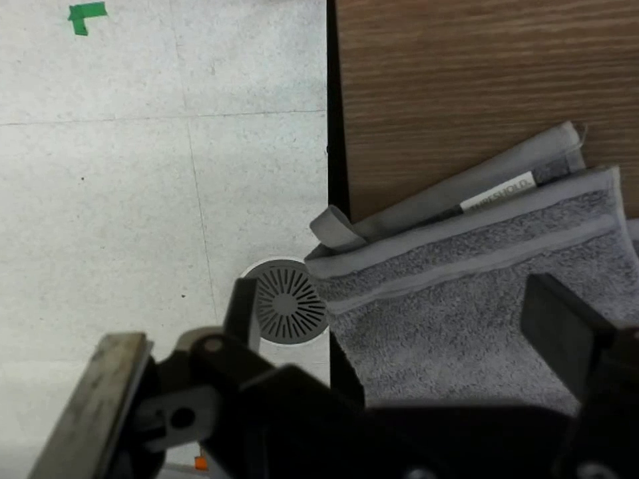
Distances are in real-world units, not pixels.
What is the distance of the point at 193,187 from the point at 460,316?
0.880m

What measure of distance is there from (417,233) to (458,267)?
3.2 cm

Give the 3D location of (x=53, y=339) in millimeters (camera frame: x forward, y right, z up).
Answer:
(1272, -699, -264)

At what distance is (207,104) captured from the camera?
3.301 feet

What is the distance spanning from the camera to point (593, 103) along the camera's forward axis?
0.260 m

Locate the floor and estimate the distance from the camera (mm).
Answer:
[85, 233], 1147 mm

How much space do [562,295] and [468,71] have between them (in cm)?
15.9

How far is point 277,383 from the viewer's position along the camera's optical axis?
92mm

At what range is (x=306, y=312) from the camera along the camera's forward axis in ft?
3.950

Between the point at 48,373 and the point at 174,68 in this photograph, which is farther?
the point at 48,373

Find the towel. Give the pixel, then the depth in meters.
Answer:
(470, 332), 0.303 meters

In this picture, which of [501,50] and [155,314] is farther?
[155,314]

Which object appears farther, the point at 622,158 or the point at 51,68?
the point at 51,68

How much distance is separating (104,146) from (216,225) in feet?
0.966

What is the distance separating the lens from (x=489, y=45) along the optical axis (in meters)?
0.255

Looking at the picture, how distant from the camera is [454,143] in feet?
0.902

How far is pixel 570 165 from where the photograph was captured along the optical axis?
26.4 cm

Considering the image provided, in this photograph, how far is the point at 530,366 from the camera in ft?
0.964

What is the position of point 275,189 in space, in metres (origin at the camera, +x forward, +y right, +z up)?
(1.071, -0.098, 0.110)
